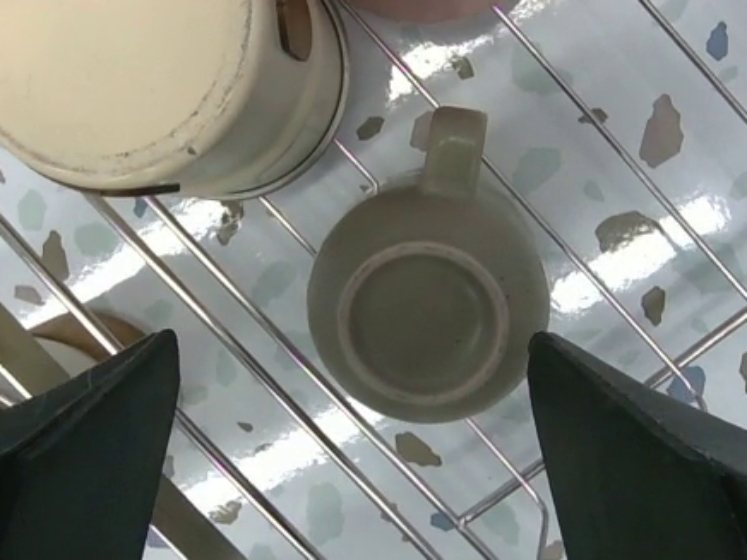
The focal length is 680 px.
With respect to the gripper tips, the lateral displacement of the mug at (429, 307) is 0.02 m to the right.
